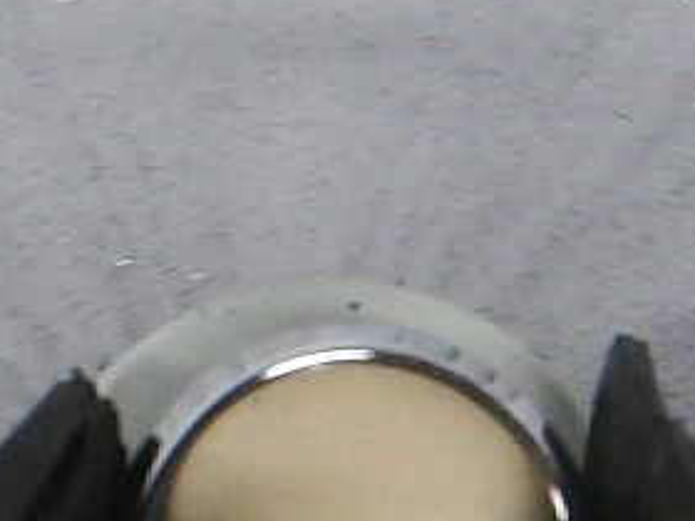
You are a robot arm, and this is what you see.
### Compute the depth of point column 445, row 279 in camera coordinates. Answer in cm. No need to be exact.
38 cm

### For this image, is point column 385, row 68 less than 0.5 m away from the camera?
yes

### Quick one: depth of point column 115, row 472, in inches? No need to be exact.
4 in

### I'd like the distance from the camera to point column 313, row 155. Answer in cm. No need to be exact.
39 cm

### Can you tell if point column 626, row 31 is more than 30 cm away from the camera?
yes

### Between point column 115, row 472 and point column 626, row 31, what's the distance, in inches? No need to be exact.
13 in

